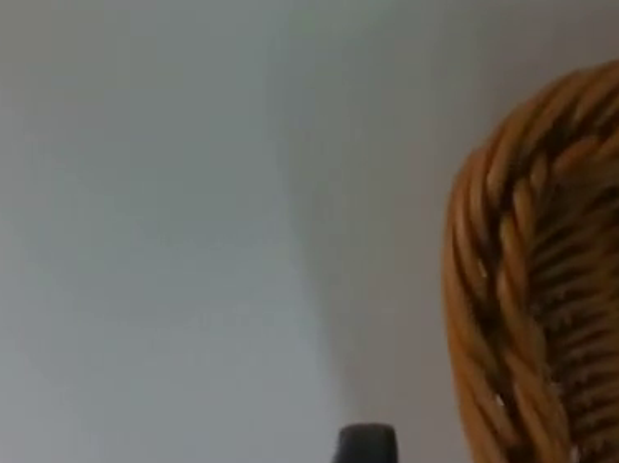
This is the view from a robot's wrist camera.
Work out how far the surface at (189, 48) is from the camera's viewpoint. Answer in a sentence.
In camera coordinates, the surface at (189, 48) has a depth of 232 millimeters.
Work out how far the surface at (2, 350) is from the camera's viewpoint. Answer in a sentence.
In camera coordinates, the surface at (2, 350) has a depth of 233 millimeters.
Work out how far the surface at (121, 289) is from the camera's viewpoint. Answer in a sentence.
In camera coordinates, the surface at (121, 289) has a depth of 235 millimeters.
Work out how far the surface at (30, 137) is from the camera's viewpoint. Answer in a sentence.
In camera coordinates, the surface at (30, 137) has a depth of 229 millimeters.
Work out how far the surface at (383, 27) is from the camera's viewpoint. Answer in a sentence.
In camera coordinates, the surface at (383, 27) has a depth of 238 millimeters.
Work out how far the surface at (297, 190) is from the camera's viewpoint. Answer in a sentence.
In camera coordinates, the surface at (297, 190) has a depth of 239 millimeters.
